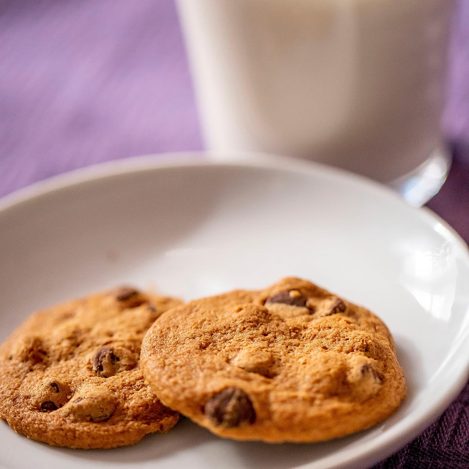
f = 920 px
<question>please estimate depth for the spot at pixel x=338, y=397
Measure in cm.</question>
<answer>19.0</answer>
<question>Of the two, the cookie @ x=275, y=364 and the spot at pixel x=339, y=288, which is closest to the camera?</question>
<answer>cookie @ x=275, y=364</answer>
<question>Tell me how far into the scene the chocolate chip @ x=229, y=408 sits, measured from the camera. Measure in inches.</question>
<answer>7.3</answer>
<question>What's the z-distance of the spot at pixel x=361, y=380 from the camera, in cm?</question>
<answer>19.1</answer>
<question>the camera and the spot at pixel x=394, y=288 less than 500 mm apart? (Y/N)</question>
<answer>Y</answer>
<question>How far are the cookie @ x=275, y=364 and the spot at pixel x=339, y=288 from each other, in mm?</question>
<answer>52</answer>
